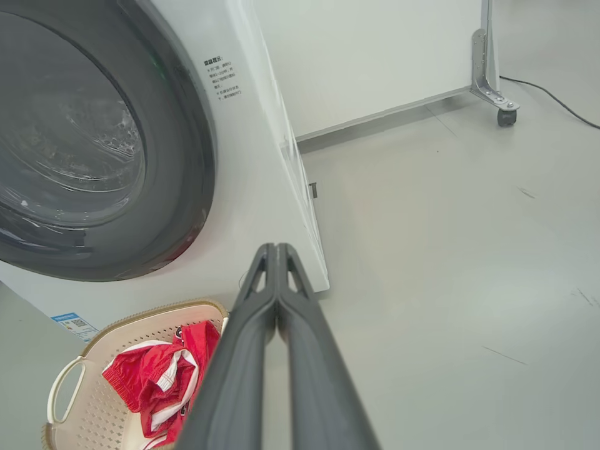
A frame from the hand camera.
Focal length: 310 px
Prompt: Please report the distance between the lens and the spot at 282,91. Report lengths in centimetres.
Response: 102.1 centimetres

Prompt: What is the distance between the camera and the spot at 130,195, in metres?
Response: 0.456 metres

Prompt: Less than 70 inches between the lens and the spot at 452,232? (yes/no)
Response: Yes

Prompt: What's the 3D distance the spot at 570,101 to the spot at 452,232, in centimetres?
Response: 64.4 centimetres

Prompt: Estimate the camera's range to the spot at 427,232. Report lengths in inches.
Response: 28.4 inches

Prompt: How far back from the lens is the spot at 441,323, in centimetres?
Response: 54.1 centimetres

